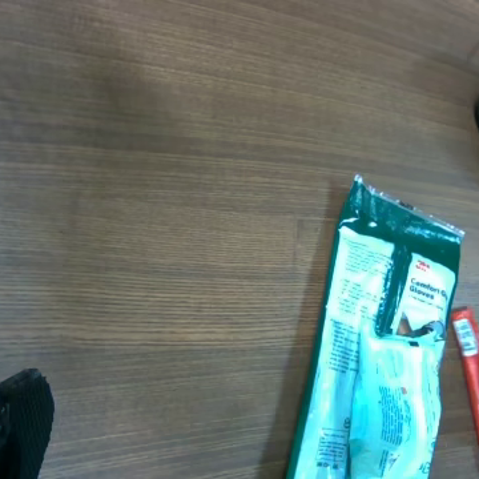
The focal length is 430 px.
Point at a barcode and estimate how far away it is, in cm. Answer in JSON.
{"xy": [466, 337], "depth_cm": 40.3}
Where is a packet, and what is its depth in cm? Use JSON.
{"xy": [371, 403], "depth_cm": 31.6}
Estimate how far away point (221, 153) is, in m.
0.33
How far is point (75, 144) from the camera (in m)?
0.29
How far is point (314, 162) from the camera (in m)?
0.37
